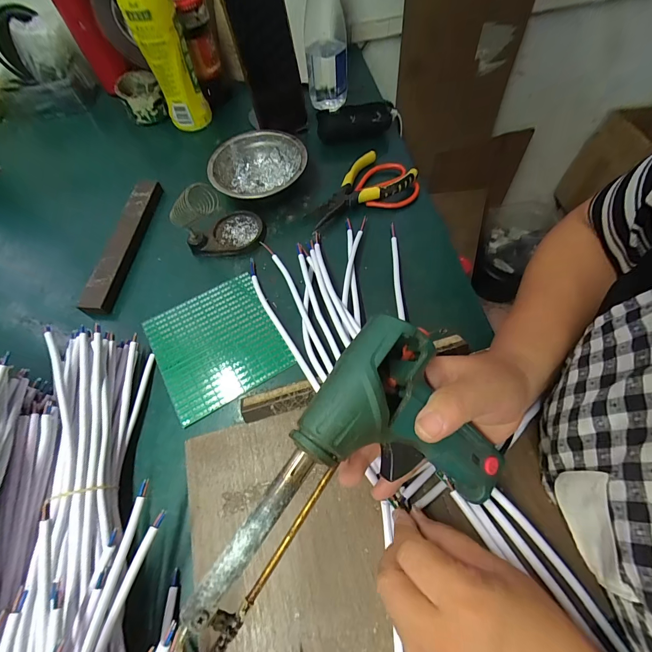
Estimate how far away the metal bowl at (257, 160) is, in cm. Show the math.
Edges: (207, 164), (307, 164)
Actual size: about 13.7 cm
Apparent size = 307 - 207 = 100 px
Focal length: about 330 px
Distance = focal length * actual size / apparent size = 330 * 13.7 / 100 = 45.2 cm
